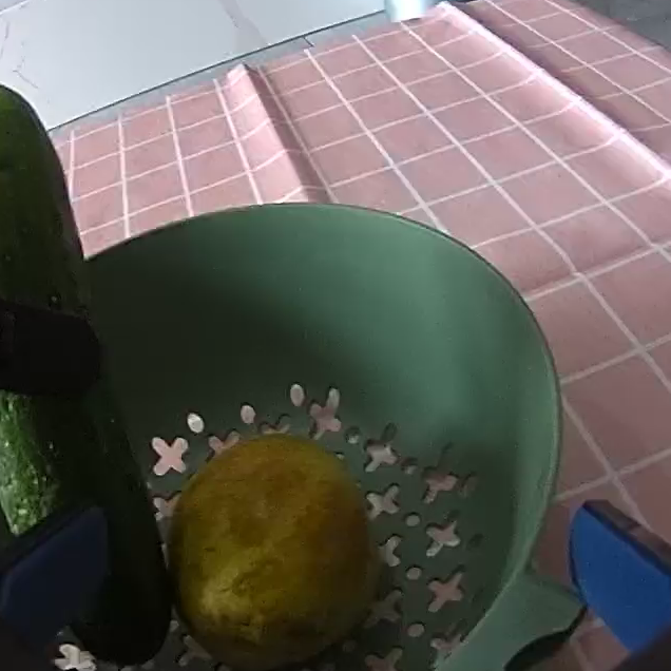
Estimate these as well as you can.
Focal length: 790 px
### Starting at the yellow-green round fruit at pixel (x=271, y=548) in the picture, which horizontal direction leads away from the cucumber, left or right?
Right

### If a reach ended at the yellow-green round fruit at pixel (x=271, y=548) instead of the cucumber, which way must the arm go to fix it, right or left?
Left

